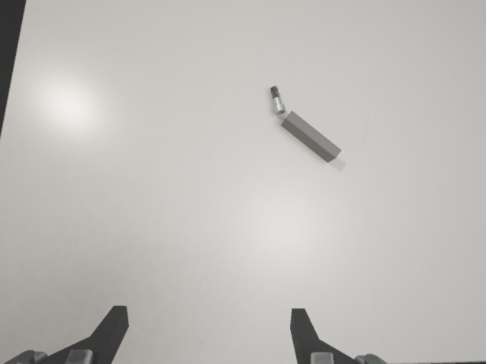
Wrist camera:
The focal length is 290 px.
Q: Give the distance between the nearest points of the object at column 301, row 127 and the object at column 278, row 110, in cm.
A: 0.5 centimeters
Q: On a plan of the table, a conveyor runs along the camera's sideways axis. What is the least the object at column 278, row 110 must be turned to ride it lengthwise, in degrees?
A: 76 degrees
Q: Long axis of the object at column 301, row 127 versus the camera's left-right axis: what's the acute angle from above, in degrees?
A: 38 degrees
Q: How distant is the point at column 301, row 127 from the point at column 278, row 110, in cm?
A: 3.1 centimeters
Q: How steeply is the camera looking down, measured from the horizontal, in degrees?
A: 77 degrees
